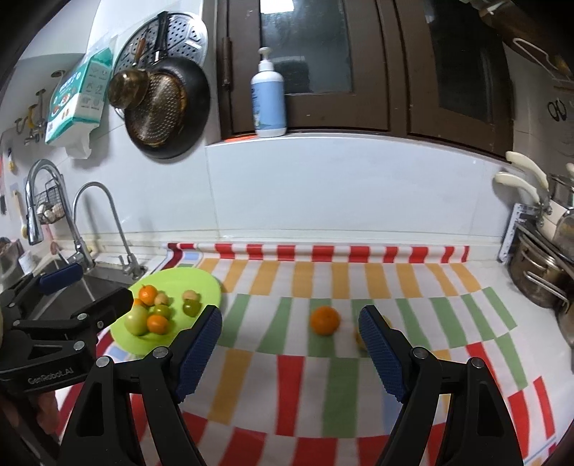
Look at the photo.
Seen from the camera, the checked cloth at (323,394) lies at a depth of 21 cm.
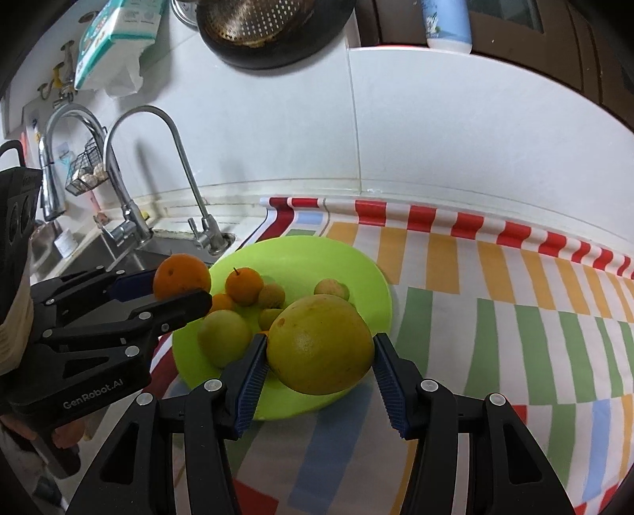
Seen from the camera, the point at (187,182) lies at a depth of 44 cm.
